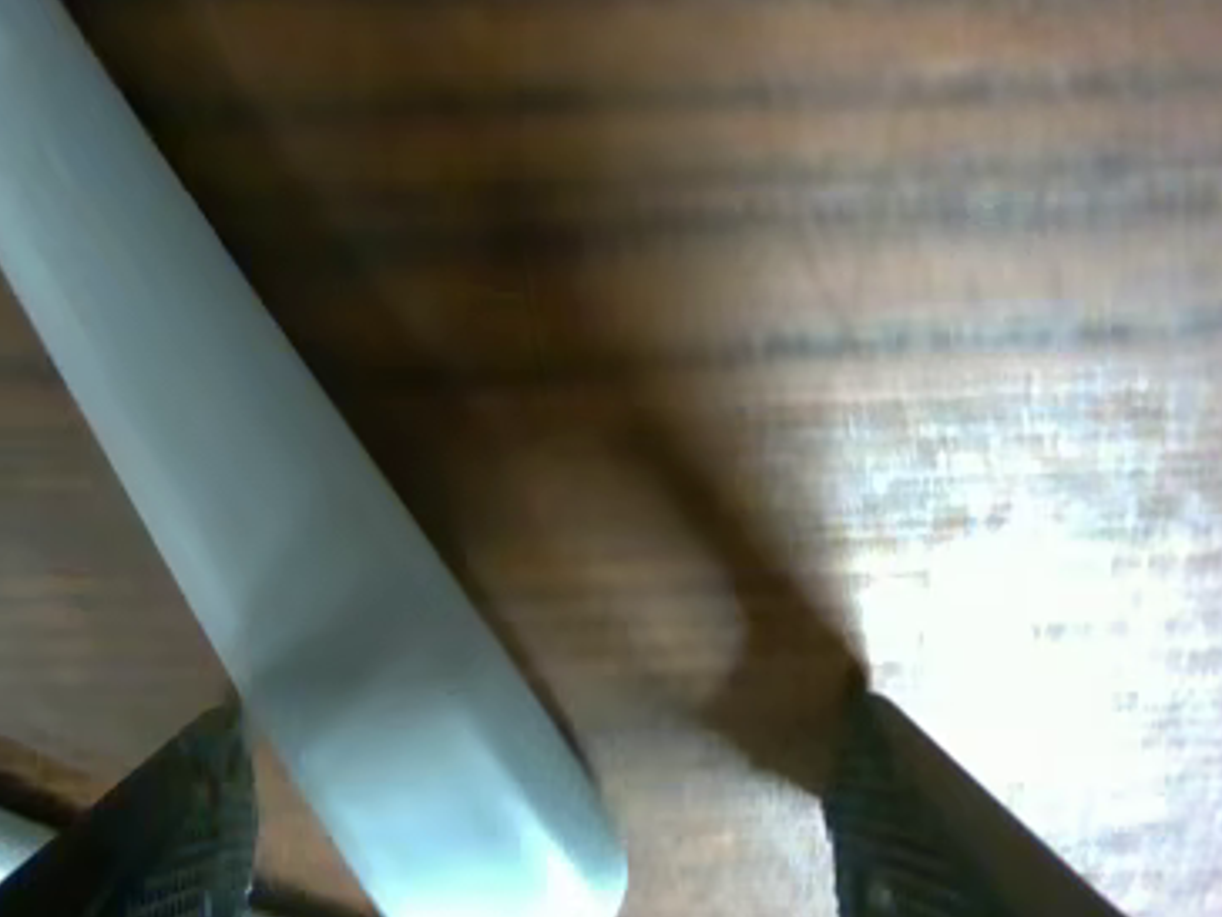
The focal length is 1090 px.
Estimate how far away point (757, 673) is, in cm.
9.4
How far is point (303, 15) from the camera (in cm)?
7.5
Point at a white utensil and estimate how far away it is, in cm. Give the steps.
Position in the image: (397, 713)
Endpoints: (66, 378), (233, 265)
Span in pixels = √((233 - 66)² + (378 - 265)²) = 202 px
Physical span ≈ 1.5 cm
Distance from the camera = focal length · physical span / span in pixels = 1090 · 1.5 / 202 = 8.1 cm
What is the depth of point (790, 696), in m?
0.095
